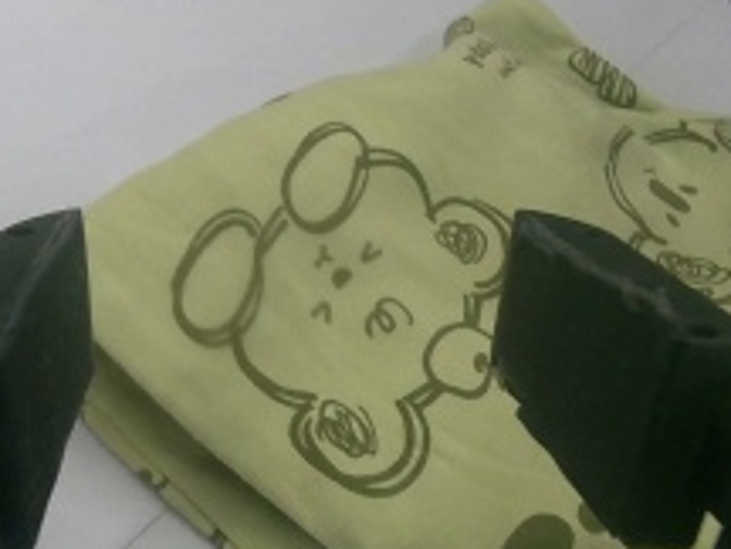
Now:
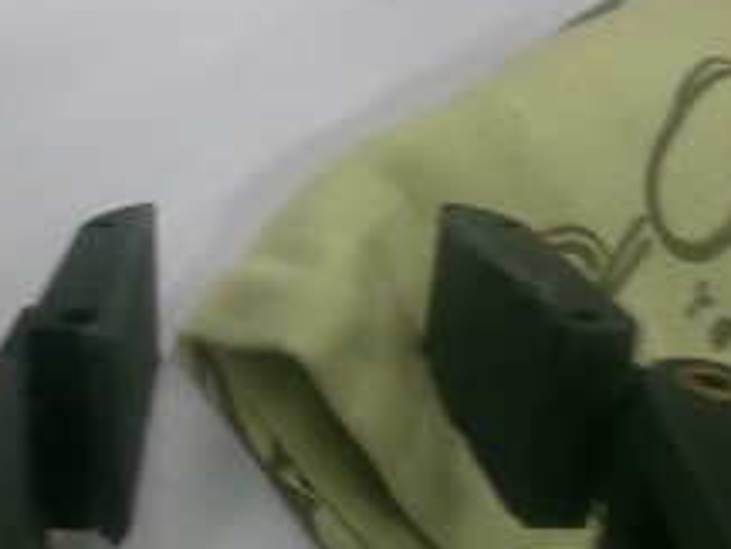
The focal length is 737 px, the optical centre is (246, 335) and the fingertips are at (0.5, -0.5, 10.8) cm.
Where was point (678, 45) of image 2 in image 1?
[312, 116]
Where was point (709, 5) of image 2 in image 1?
[338, 93]
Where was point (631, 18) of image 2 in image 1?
[288, 104]
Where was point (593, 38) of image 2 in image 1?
[262, 116]
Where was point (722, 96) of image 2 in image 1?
[333, 143]
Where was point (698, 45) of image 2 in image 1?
[326, 115]
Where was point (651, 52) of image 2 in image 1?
[290, 119]
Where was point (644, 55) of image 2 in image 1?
[286, 121]
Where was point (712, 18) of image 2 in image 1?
[337, 100]
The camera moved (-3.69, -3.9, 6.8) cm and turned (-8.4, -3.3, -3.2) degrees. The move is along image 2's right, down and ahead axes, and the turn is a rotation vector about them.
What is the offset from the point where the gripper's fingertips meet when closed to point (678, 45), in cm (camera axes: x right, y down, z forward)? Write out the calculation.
Match in image 1: (312, 116)
Lens distortion: small
With the camera's turn undone = (312, 116) rotated by (8.4, 3.3, 3.2) degrees = (376, -4)
Parallax in x = 376 - 678 = -302 px
Pixels from centre = 376 - 246 = 130 px
Depth = (focal length × move right - pixels from centre × move ahead) / parallax = (737 × (-3.69) - 130 × 6.8) / (-302) = (-2719.53 - 884) / (-302) = -3603.53 / (-302) = 11.9 cm
Right of the camera = (x - centre x) × depth / focal length = (678 - 246) × 11.9 / 737 = 7.0 cm
Down from the camera = (y - centre y) × depth / focal length = (45 - 335) × 11.9 / 737 = -4.7 cm
From the fingertips = (right, down, depth) - fingertips = (7.0, -4.7, 11.9) - (0.5, -0.5, 10.8) = (6.5, -4.2, 1.1) cm
Is that point where the fingertips would close? no
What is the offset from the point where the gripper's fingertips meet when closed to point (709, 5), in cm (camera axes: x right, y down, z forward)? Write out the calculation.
Match in image 1: (338, 93)
Lens distortion: small
With the camera's turn undone = (338, 93) rotated by (8.4, 3.3, 3.2) degrees = (406, -29)
Parallax in x = 406 - 709 = -303 px
Pixels from centre = 406 - 246 = 160 px
Depth = (focal length × move right - pixels from centre × move ahead) / parallax = (737 × (-3.69) - 160 × 6.8) / (-303) = (-2719.53 - 1088) / (-303) = -3807.53 / (-303) = 12.6 cm
Right of the camera = (x - centre x) × depth / focal length = (709 - 246) × 12.6 / 737 = 7.9 cm
Down from the camera = (y - centre y) × depth / focal length = (5 - 335) × 12.6 / 737 = -5.6 cm
From the fingertips = (right, down, depth) - fingertips = (7.9, -5.6, 12.6) - (0.5, -0.5, 10.8) = (7.4, -5.1, 1.8) cm
Is that point where the fingertips would close? no
